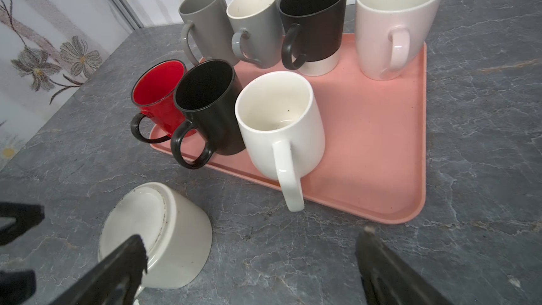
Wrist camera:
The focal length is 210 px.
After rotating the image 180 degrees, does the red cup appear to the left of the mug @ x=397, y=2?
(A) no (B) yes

(A)

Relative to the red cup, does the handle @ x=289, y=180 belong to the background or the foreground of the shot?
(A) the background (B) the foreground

(B)

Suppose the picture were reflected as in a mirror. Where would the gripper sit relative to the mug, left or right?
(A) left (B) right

(B)

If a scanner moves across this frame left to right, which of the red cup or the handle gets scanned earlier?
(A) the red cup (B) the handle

(A)

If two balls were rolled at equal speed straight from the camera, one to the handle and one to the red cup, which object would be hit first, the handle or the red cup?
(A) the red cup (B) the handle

(B)

